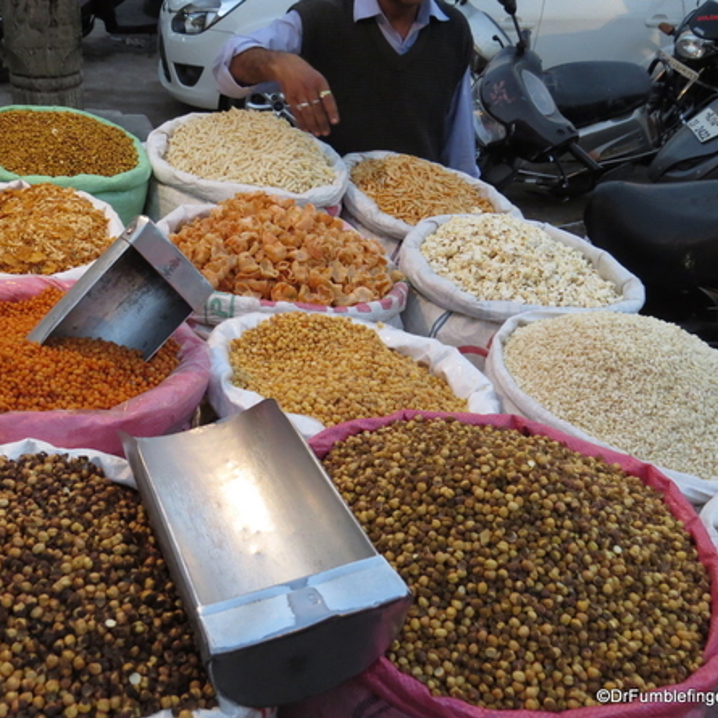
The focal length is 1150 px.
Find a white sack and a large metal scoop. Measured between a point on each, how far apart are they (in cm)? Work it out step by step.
White sack: at (391, 336), depth ≈ 142.1 cm
Large metal scoop: at (267, 557), depth ≈ 94.3 cm
Difference across the image ≈ 24.5 cm
Depth difference = 142.1 − 94.3 = 47.8 cm
Total distance = √(difference across the image² + depth difference²) = √(24.5² + 47.8²) = 53.7 cm
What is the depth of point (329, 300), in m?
1.462
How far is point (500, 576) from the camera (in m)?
0.986
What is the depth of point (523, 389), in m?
1.304
